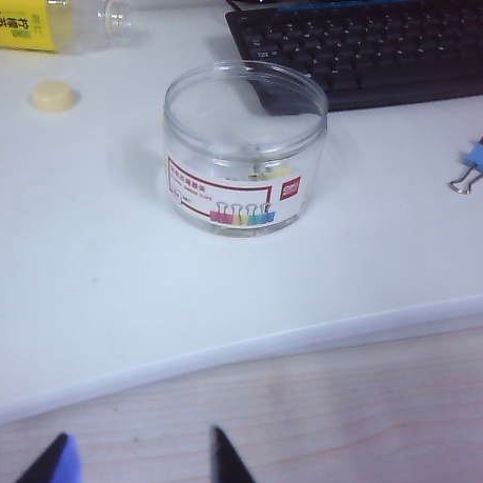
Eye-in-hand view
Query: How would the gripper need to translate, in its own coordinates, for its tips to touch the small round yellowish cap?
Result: 0.110 meters left; 0.001 meters up; 0.350 meters forward.
